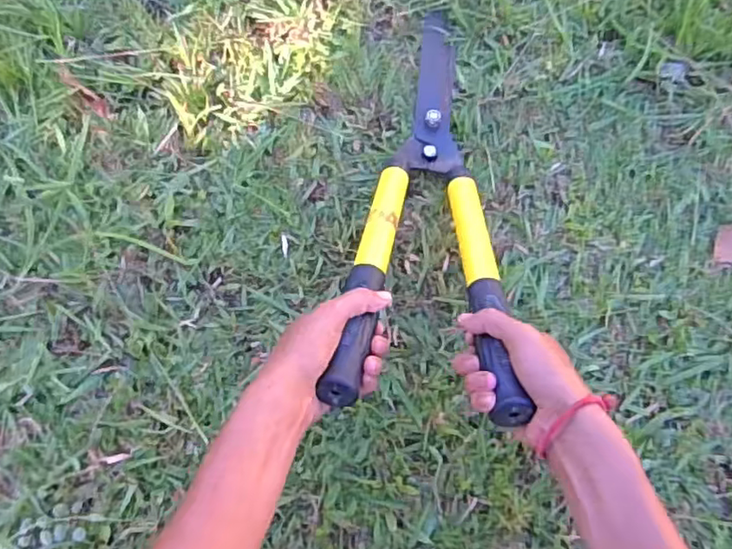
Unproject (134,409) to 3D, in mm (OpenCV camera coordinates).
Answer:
(-206, 121, 553)

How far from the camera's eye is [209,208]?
25.11 inches

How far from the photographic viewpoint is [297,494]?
1.714ft

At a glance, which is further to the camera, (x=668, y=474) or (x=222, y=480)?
(x=668, y=474)

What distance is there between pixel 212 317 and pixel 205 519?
27.9cm

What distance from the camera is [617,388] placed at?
0.560 meters

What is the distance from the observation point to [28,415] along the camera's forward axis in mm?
545

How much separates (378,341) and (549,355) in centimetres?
12.4

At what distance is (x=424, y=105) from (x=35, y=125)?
42.3 cm

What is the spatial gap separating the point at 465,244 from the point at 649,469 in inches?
9.96

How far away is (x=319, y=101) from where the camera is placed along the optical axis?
2.262ft

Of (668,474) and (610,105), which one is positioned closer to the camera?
(668,474)

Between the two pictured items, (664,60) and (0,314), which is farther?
(664,60)

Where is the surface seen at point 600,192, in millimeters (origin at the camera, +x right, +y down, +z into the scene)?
(247, -87, 641)

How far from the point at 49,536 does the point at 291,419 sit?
0.254 m

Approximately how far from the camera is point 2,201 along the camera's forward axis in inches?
24.54

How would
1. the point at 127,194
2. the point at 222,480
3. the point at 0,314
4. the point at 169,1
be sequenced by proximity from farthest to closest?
the point at 169,1 > the point at 127,194 > the point at 0,314 > the point at 222,480

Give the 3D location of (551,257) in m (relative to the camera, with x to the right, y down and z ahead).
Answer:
(0.186, -0.018, 0.612)

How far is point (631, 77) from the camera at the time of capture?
697mm

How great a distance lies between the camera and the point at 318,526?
1.667ft

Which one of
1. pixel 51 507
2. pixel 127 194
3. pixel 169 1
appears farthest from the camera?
pixel 169 1

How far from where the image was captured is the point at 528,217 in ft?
2.078

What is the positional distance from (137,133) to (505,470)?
1.676 ft
